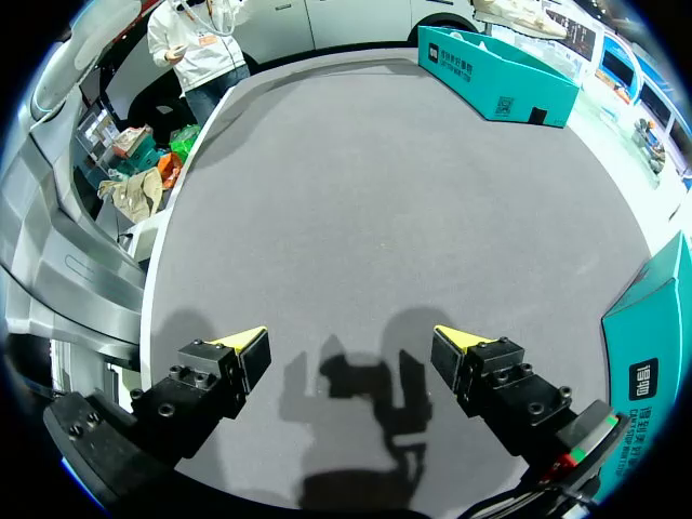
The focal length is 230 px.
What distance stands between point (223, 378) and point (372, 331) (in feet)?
0.520

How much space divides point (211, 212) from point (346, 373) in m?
0.294

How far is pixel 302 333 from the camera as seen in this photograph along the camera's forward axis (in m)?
0.207

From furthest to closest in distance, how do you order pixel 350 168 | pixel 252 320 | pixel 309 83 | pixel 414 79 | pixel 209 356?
1. pixel 309 83
2. pixel 414 79
3. pixel 350 168
4. pixel 252 320
5. pixel 209 356

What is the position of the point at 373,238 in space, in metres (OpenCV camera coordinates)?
(0.024, -0.011, 0.246)

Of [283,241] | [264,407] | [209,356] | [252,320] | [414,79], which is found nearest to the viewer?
[209,356]

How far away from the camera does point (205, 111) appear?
2.486 feet

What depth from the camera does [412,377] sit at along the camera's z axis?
175 millimetres

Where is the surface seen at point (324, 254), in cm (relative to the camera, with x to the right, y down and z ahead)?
(-2.8, 0.6, 24.4)

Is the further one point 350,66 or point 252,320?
point 350,66

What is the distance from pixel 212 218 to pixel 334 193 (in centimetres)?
18.8

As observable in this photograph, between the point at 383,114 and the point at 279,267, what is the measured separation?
324 millimetres

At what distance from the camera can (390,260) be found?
23.2 cm

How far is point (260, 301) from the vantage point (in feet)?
0.746

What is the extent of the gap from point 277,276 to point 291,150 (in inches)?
8.50

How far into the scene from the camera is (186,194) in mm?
341

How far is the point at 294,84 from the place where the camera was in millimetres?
505

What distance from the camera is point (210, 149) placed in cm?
40.2

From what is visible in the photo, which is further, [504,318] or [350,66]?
[350,66]

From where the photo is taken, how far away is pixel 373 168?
11.68 inches

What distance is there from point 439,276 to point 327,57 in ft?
2.834

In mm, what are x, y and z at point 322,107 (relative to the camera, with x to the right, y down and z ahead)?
(-58, -289, 403)
